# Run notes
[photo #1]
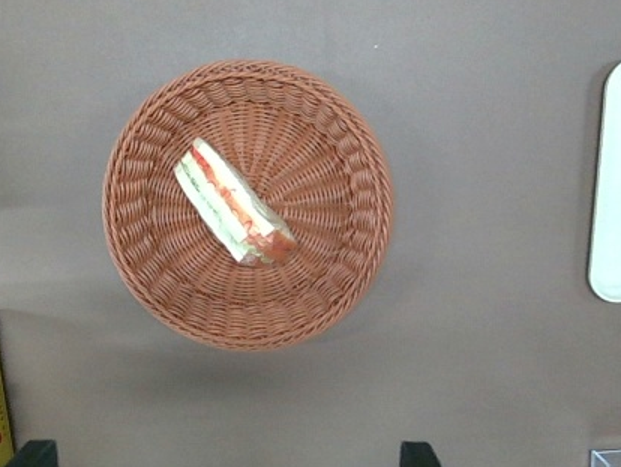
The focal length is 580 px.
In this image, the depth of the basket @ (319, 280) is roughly 0.639 metres.
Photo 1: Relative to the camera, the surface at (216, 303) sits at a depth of 0.637 metres.
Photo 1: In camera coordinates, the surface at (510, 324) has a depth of 0.678 metres.
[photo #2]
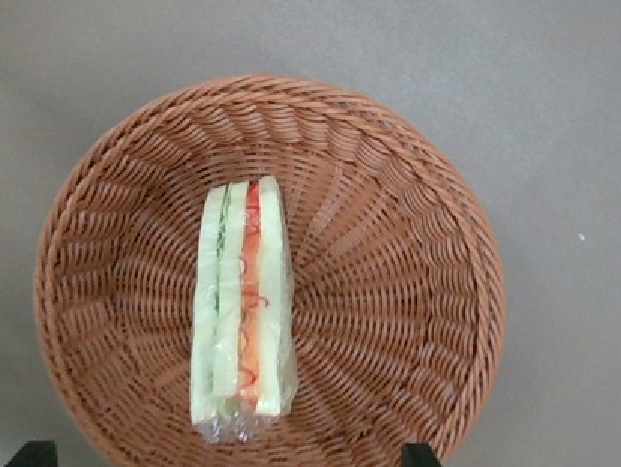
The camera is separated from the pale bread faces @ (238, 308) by 0.313 metres.
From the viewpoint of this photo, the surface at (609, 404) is 0.416 metres away.
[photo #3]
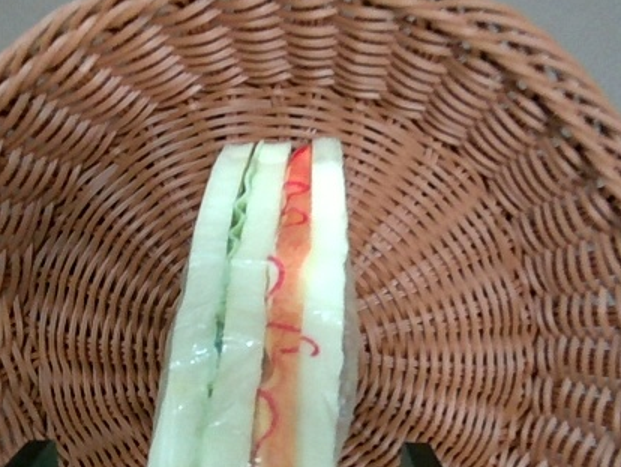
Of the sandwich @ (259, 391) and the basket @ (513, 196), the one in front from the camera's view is the sandwich.
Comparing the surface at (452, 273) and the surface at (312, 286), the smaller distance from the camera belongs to the surface at (312, 286).
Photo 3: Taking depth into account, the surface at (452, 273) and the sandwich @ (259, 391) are 0.118 metres apart.
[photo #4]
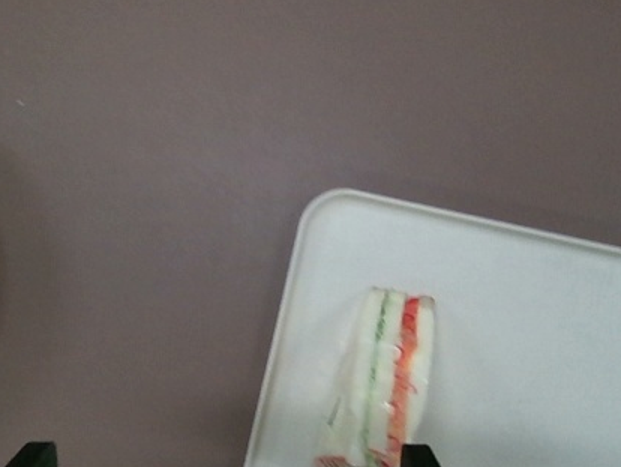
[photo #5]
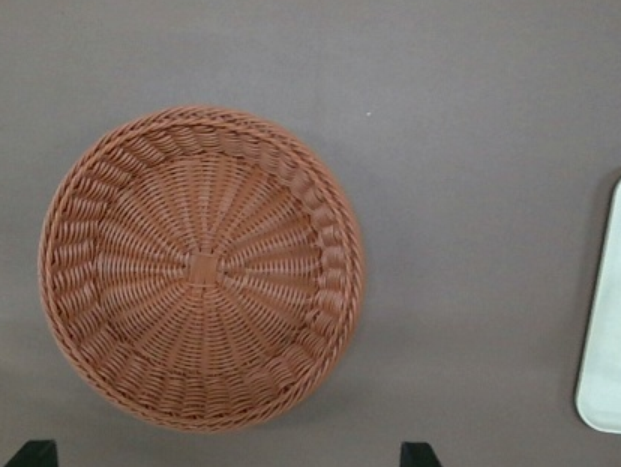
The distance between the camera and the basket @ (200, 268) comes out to 0.556 metres.
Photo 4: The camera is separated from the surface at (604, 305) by 0.429 metres.
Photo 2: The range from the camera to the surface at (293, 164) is 0.380 metres.
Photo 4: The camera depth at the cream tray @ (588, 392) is 0.424 metres.
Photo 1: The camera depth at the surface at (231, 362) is 0.669 metres.
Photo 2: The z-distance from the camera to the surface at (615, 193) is 0.389 metres.
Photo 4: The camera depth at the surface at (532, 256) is 0.433 metres.
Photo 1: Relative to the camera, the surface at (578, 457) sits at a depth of 0.709 metres.
